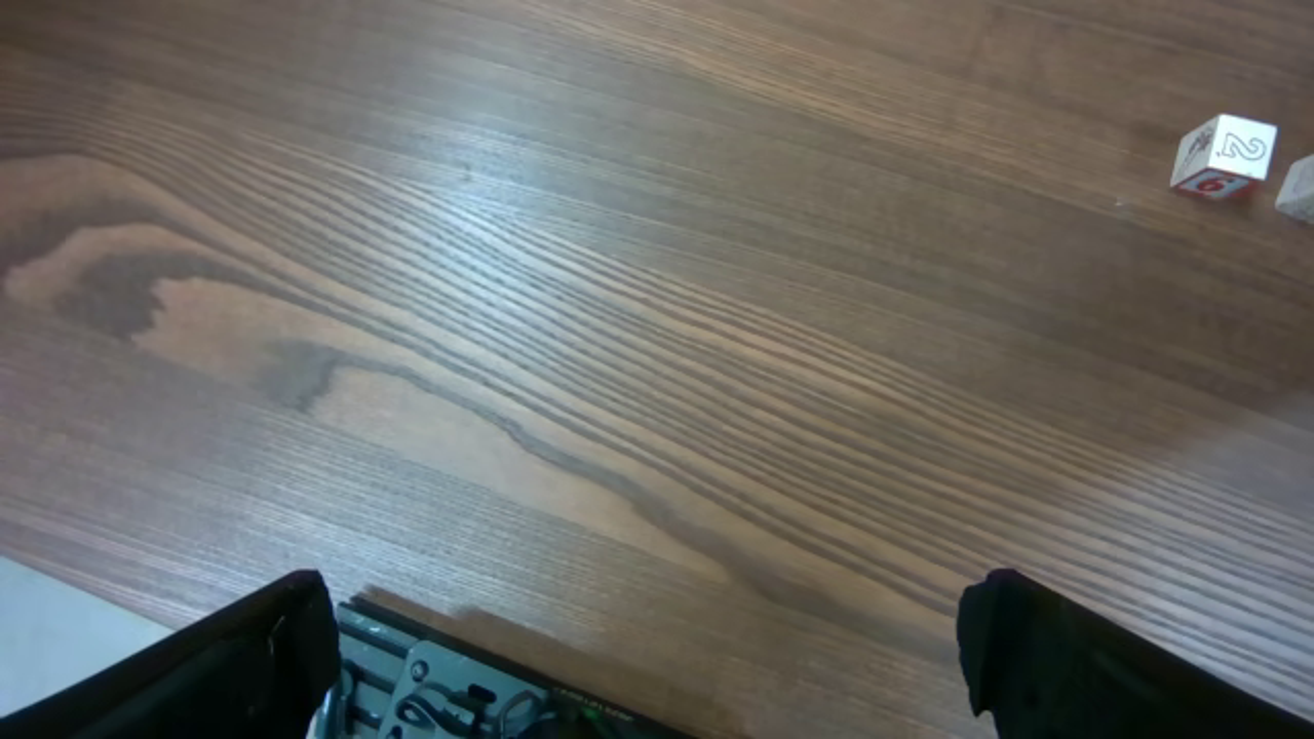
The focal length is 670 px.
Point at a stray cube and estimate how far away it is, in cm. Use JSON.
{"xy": [1224, 152], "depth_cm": 34.5}
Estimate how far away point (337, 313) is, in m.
0.395
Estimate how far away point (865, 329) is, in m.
0.377
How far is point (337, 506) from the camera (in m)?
0.383
